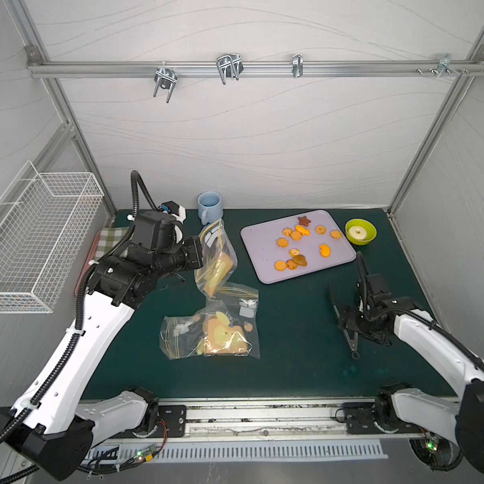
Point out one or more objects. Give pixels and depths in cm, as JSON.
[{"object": "clear zip bag with duck", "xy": [213, 330], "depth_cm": 86.1}]
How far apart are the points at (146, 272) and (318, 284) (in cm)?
68.0
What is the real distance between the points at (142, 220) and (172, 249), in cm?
7.9
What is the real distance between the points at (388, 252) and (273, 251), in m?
0.438
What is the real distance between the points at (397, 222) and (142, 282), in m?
1.169
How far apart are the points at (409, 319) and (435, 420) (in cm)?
18.0
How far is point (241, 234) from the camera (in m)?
1.148
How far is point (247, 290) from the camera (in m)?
0.985
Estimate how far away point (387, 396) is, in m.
0.672
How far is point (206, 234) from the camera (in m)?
0.741
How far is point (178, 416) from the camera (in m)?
0.754
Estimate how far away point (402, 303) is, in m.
0.624
